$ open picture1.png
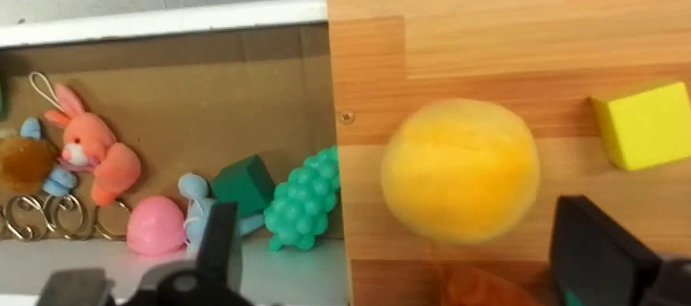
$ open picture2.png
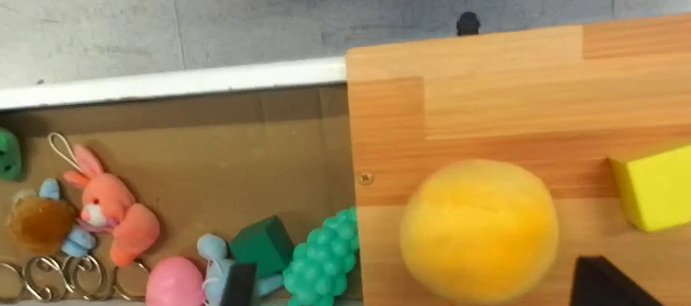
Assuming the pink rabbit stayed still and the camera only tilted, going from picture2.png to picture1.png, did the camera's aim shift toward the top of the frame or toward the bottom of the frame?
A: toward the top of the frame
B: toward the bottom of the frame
B

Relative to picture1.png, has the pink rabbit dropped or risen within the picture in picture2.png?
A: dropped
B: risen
A

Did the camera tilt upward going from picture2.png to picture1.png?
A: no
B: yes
A

